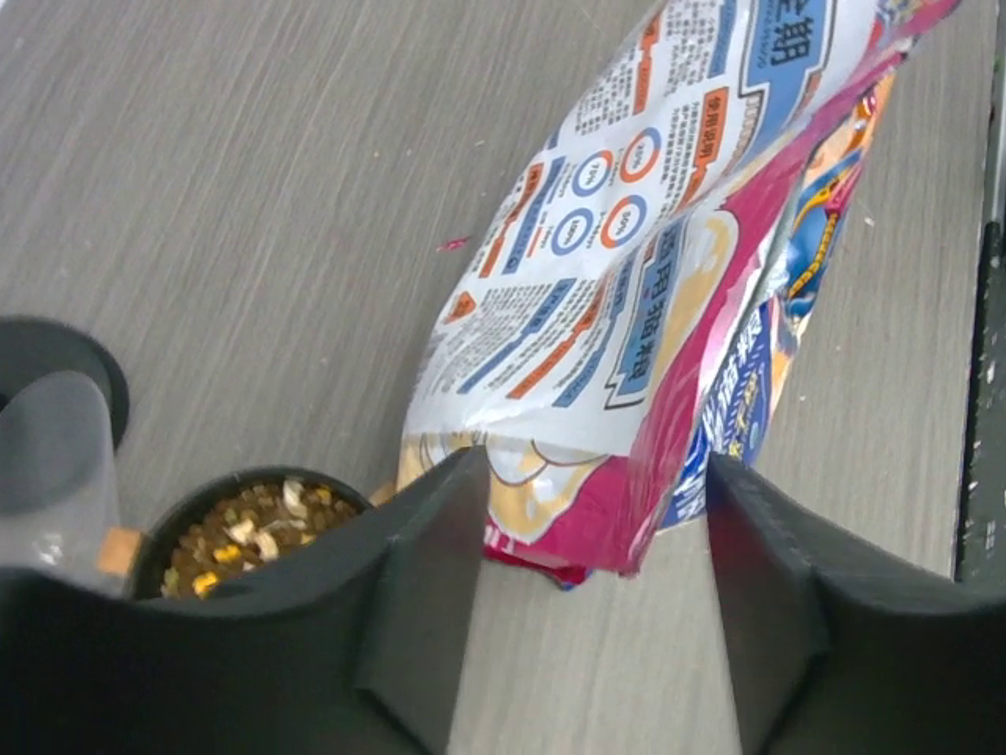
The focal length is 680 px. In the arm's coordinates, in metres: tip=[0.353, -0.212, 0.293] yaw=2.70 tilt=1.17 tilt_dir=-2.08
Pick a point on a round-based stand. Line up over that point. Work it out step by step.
Round-based stand: pixel (0, 353)
Where the gripper would land: (525, 540)
Error right in the image ≈ -0.289 m
Error up in the image ≈ 0.096 m
Image right, in the arm's axes = (cos(yaw), sin(yaw)) = (cos(2.70), sin(2.70)) = (-0.904, 0.427)
Image up, in the arm's axes = (-sin(yaw), cos(yaw)) = (-0.427, -0.904)
Move = error right * image right + error up * image up = -0.289 * (-0.904, 0.427) + 0.096 * (-0.427, -0.904) = (0.220, -0.210) m
New position = tip + move = (0.353, -0.212) + (0.220, -0.210) = (0.573, -0.422) m
Length of the move = sqrt(0.220^2 + (-0.210)^2) = 0.304 m
Already lined up (within 0.02 m)? 0.304 >= 0.02, so no
